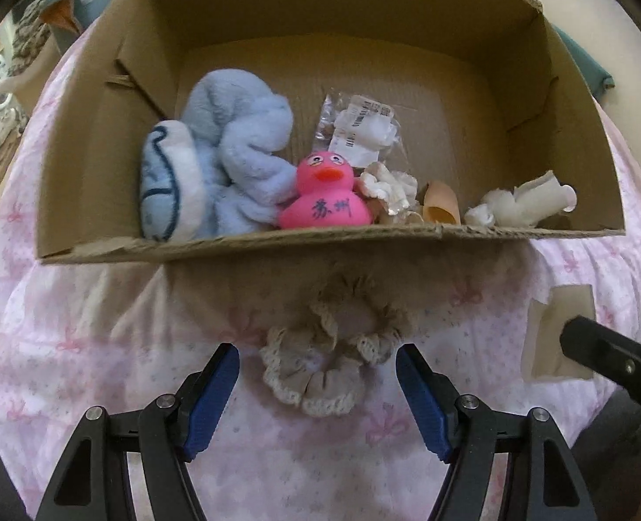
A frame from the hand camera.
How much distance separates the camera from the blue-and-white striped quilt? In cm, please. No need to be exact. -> I don't see any blue-and-white striped quilt in this image.
Give a pixel on the packet, and its distance along the optical axis in cm. -> [360, 126], 15 cm
Point to the pink duck, then give the depth in cm. -> [325, 196], 11 cm
Find a beige tube and give the pixel. -> [441, 205]
Is the surface at [457, 287] nearer the camera than the surface at [275, 386] is? -> No
